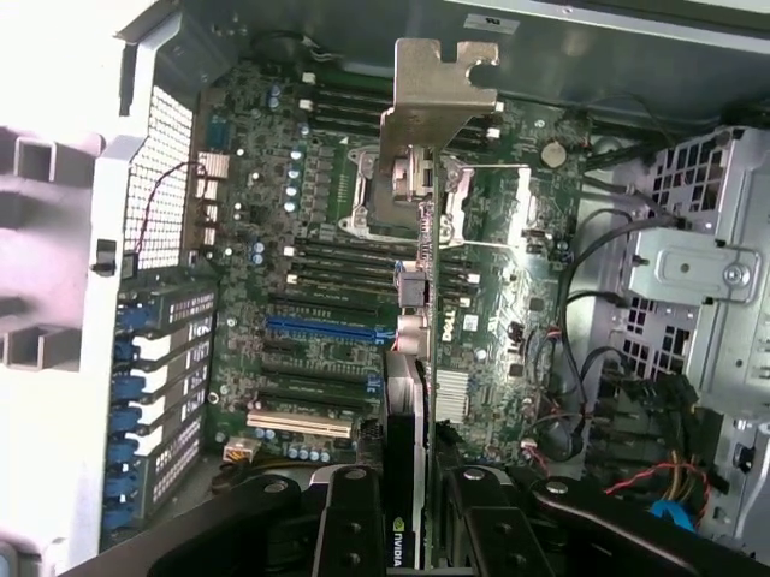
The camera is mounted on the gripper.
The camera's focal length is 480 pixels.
The silver bracket at pixel (682, 269) measures 4.7 cm across.
Of the motherboard and the silver bracket at pixel (682, 269), the lower depth value goes to the silver bracket.
The estimate for the length of the silver bracket at pixel (682, 269) is 8.2 cm.
